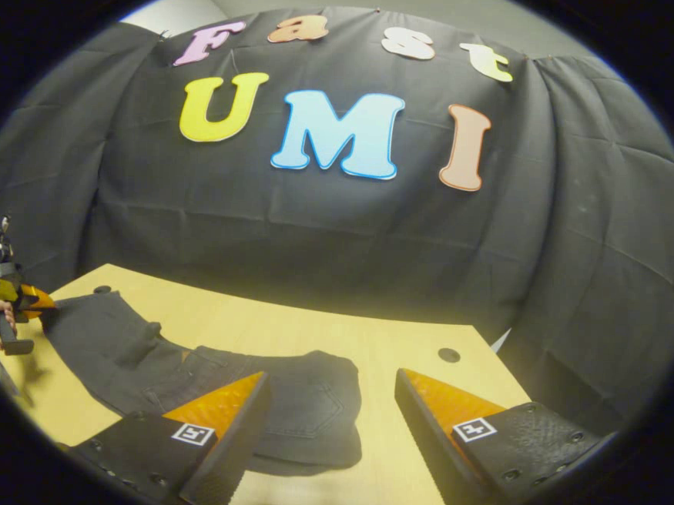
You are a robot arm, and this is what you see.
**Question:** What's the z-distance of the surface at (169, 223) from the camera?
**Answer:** 73.8 centimetres

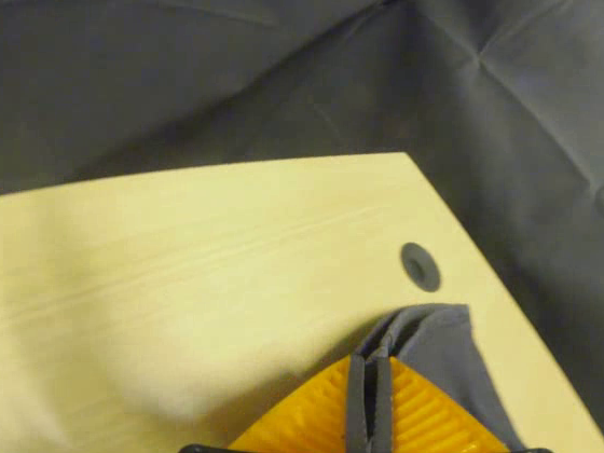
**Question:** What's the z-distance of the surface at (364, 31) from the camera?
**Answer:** 79.5 centimetres

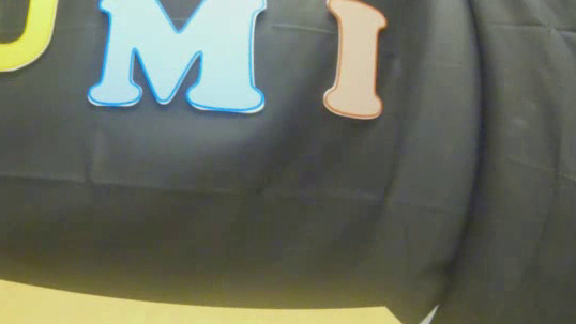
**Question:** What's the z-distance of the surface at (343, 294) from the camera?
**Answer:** 76.8 centimetres

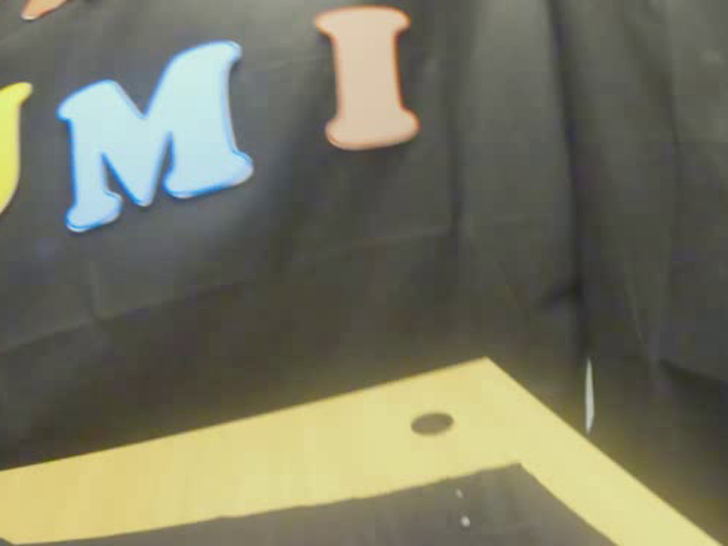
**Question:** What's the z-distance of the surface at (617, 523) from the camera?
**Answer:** 30.2 centimetres

